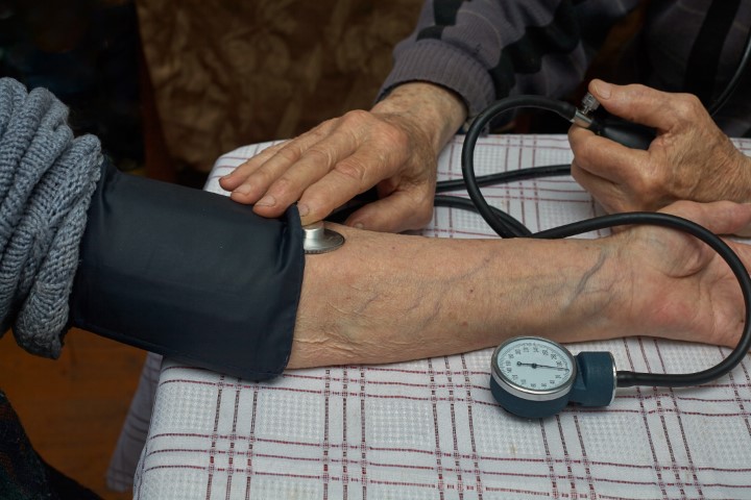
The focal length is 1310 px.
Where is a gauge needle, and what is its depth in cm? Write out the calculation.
Location: (539, 366)
Edges: (516, 363), (567, 369)
Apparent size = √((567 − 516)² + (369 − 363)²) = 51 px
Real size ≈ 3.4 cm
Distance = focal length × real size / apparent size = 1310 × 3.4 / 51 = 87.3 cm
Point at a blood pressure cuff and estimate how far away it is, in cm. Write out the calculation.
Location: (189, 276)
Edges: (85, 234), (293, 318)
Apparent size = √((293 − 85)² + (318 − 234)²) = 224 px
Real size ≈ 14.8 cm
Distance = focal length × real size / apparent size = 1310 × 14.8 / 224 = 86.6 cm
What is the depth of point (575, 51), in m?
1.23
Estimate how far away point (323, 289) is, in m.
0.89
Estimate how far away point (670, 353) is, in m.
0.93
